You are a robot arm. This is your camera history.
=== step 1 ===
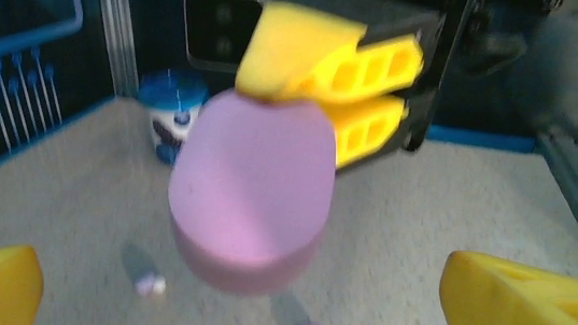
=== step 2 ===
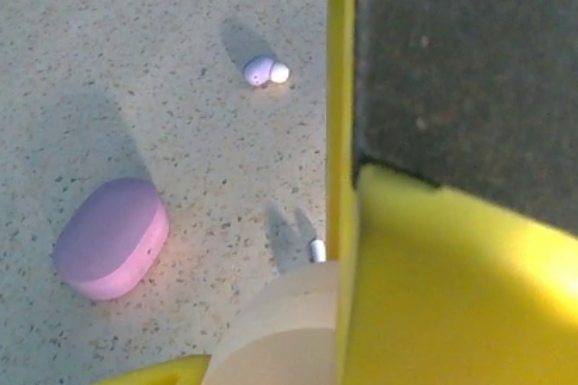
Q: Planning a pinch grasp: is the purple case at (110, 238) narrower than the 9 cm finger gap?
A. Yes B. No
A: A. Yes
